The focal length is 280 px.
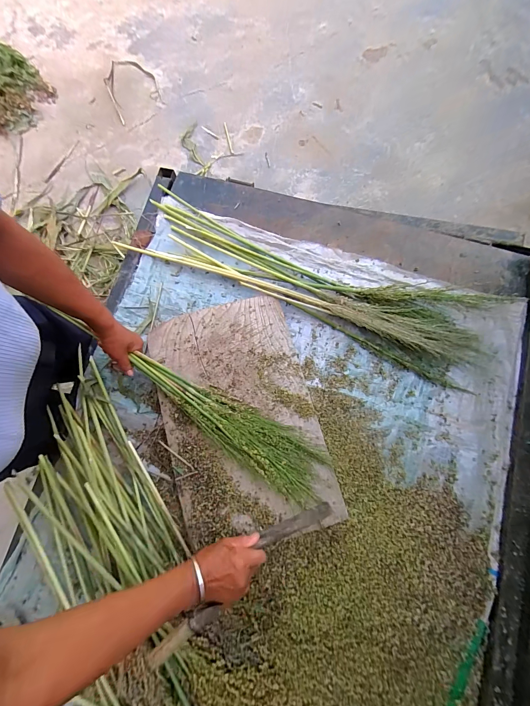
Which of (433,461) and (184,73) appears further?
(184,73)

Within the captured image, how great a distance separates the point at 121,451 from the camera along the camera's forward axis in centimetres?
58.0

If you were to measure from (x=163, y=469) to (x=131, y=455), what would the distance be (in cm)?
7.3

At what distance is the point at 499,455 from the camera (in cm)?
60.4

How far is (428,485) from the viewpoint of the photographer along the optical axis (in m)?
0.59

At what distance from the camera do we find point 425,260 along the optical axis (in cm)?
69.9

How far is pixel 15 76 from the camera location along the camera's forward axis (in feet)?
4.56

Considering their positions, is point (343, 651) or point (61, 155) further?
point (61, 155)

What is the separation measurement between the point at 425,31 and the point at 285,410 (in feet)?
7.96

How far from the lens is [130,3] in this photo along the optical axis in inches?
61.89

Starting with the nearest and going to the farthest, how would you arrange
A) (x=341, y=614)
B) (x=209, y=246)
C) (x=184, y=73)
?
(x=341, y=614)
(x=209, y=246)
(x=184, y=73)

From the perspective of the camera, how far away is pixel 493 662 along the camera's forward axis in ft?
1.69

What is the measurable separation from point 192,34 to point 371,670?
8.220 feet

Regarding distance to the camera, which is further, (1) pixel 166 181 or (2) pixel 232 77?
(2) pixel 232 77

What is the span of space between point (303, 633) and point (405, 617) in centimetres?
19.5

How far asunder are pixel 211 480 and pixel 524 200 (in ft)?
6.36

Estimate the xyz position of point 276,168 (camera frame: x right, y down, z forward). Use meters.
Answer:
(0.057, -0.914, 1.401)

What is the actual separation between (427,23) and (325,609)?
2.75m

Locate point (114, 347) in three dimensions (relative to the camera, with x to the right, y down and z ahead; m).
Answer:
(-0.278, -0.010, 0.524)

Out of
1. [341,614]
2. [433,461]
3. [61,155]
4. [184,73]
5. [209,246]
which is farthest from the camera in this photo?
[184,73]

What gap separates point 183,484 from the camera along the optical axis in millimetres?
551

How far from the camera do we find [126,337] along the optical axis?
0.52 m

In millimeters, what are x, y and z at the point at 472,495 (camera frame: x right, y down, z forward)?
(430, 295, 587)
